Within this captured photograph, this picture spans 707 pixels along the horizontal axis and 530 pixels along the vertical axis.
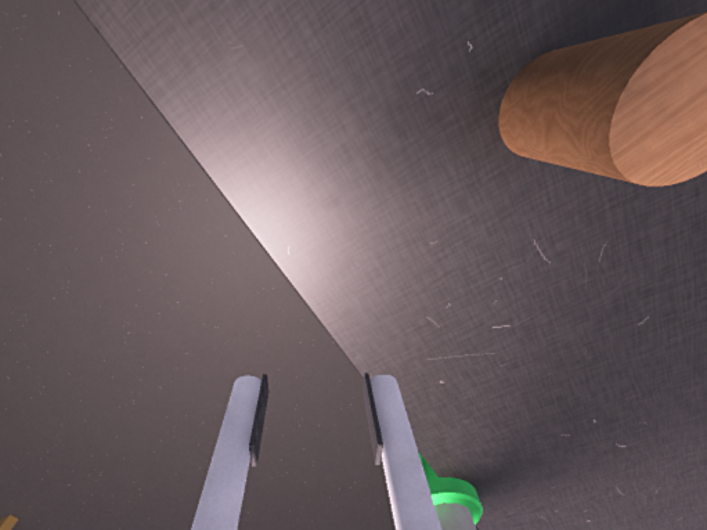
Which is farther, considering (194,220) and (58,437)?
(58,437)

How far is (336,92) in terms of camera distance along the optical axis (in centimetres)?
19.9

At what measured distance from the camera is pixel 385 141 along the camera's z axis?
0.21 meters

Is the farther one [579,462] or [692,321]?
[579,462]

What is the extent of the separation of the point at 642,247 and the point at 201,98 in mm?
315

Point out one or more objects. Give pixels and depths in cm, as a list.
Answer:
- cylinder (644, 98): 13.3 cm

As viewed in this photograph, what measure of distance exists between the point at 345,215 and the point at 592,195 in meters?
0.17

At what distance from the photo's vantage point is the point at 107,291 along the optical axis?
1140 mm

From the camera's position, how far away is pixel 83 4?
169 millimetres

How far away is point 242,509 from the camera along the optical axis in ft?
5.89

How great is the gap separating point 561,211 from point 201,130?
242mm

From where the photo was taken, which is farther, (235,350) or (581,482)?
(235,350)

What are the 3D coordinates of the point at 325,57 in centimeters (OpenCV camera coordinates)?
(-1.7, -11.4, 19.1)

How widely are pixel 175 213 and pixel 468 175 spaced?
1072mm

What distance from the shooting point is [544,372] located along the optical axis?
1.007 feet

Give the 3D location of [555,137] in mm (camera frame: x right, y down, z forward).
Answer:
(91, -58, 168)

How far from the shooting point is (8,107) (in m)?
0.88

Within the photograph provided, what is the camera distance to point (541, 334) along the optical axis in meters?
0.29
